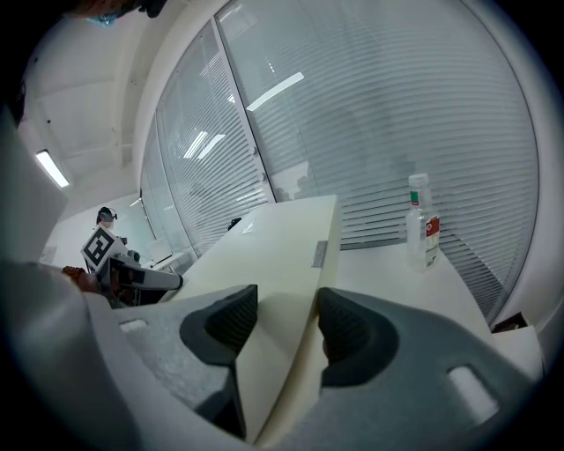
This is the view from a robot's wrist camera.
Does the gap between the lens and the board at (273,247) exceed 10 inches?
No.

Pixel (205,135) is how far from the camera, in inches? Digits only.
24.0

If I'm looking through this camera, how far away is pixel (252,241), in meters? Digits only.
0.152

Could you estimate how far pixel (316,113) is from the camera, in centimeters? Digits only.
34.7

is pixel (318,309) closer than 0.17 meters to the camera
Yes.

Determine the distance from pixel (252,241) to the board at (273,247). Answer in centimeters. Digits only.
3.0

